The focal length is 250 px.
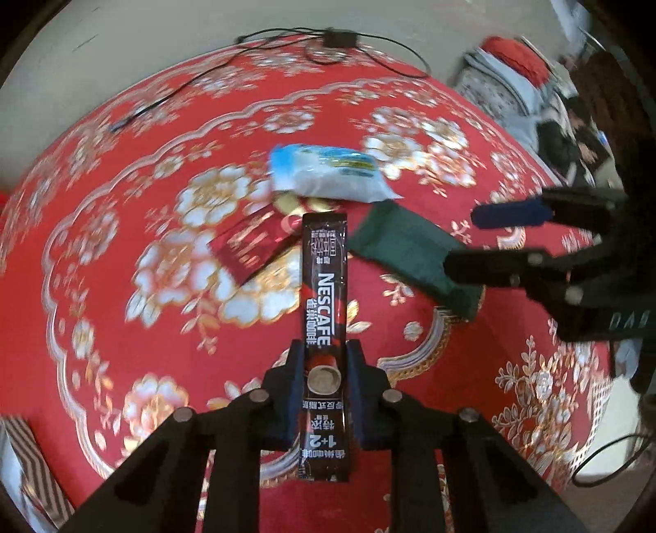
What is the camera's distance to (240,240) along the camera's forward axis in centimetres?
14.0

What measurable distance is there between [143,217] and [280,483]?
0.195 m

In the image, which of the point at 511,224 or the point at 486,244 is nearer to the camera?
the point at 511,224

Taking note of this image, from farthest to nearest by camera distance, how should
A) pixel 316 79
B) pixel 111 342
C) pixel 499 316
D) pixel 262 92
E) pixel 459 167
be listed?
pixel 316 79, pixel 262 92, pixel 459 167, pixel 499 316, pixel 111 342

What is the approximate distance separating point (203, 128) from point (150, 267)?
148 millimetres

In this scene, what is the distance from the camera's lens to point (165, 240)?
0.141m

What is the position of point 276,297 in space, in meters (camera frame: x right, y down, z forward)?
(-0.026, 0.008, 0.136)

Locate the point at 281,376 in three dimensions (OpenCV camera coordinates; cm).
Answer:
(-1.6, 3.6, 9.0)

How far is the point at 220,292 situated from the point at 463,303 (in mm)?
146

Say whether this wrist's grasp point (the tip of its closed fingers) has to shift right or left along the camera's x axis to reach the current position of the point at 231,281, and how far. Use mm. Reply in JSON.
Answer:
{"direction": "left", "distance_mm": 53}

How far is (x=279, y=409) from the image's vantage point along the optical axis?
73mm

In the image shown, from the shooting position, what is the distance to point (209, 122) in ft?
0.632

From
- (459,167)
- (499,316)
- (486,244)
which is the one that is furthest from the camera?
(459,167)

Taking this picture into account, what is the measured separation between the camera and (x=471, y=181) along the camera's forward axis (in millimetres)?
195

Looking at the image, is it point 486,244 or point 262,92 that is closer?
point 486,244

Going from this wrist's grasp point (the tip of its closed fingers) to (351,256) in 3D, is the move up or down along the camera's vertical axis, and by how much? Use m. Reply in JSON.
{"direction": "up", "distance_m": 0.051}

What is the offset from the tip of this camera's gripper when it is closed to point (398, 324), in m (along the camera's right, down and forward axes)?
(0.042, -0.011, 0.007)

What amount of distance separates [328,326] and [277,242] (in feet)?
0.185

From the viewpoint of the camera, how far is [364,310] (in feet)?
0.456

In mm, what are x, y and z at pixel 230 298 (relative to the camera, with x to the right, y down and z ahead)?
(-52, 9, 133)

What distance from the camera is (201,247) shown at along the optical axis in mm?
142

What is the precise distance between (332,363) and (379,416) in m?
0.044

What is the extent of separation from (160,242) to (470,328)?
0.211 m

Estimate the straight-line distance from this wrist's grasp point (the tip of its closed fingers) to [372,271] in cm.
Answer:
5.4

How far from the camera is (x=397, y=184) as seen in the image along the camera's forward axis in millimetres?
178

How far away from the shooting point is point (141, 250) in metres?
0.137
